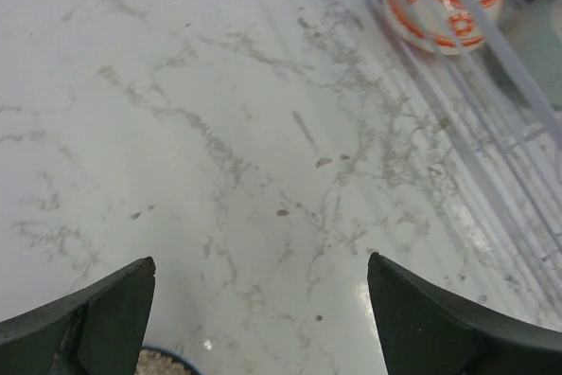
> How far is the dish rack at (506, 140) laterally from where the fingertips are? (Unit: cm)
24.0 right
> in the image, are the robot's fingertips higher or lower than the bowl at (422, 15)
lower
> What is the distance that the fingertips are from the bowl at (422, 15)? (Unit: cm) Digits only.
30.6
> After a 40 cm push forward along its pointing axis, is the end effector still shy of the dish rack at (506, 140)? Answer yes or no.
no
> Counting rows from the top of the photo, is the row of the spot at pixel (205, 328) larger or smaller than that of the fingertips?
larger
